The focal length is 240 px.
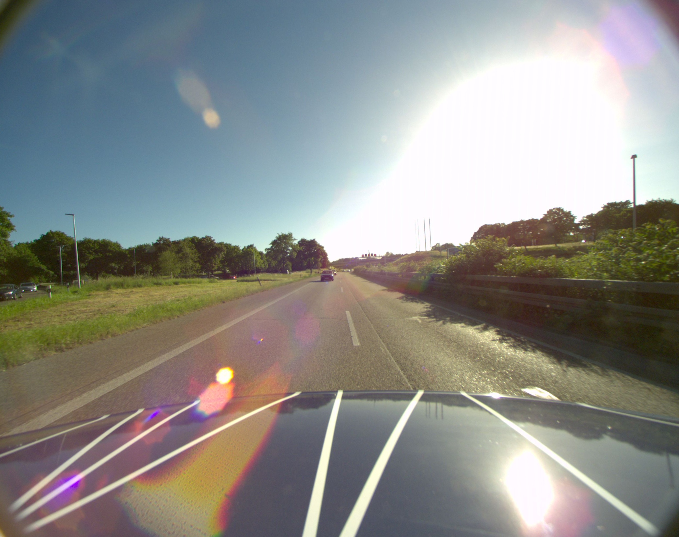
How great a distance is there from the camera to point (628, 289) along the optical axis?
4441 mm

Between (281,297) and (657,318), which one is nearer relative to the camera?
(657,318)

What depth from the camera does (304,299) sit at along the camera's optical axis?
530 inches

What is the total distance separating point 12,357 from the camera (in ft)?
14.9

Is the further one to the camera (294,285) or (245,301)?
(294,285)

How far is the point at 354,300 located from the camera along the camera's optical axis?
12556 millimetres

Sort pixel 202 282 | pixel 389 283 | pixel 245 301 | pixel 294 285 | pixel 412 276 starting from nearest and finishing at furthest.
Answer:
pixel 245 301 → pixel 412 276 → pixel 389 283 → pixel 294 285 → pixel 202 282

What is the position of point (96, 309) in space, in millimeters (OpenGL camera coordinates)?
(-11666, -1827, -11382)

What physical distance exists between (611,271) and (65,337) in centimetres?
1246

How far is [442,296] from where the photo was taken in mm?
11192

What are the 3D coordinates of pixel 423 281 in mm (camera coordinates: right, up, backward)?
(5261, -658, -15238)

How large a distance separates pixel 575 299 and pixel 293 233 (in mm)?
70919

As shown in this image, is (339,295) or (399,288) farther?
(399,288)

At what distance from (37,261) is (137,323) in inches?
3484

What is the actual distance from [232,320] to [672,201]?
310ft

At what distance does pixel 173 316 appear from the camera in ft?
28.6

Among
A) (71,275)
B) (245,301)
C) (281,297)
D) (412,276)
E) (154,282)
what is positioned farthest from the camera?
(71,275)

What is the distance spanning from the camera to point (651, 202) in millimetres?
56555

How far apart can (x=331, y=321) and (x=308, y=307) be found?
3.22m

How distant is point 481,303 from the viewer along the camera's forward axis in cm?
827

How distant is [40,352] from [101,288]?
27667 mm

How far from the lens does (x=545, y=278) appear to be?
240 inches

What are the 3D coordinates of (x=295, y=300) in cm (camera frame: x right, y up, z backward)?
(-251, -163, -1335)
